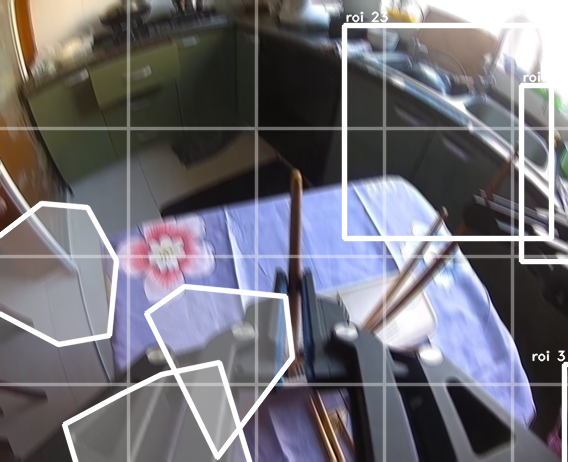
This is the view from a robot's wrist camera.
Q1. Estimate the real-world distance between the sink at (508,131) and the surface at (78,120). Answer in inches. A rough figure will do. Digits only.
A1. 82

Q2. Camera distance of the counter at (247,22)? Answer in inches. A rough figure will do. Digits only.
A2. 47

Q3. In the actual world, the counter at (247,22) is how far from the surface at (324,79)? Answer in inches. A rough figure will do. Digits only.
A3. 29

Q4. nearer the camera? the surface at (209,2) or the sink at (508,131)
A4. sink at (508,131)

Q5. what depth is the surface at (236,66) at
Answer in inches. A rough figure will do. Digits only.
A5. 57

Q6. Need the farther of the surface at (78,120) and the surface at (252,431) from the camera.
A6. surface at (78,120)

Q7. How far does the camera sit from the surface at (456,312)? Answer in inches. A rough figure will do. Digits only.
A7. 14

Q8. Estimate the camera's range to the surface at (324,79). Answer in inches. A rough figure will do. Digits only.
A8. 37

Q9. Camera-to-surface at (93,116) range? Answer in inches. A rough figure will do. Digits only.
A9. 45

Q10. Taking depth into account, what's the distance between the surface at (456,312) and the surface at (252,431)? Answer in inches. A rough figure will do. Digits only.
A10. 14

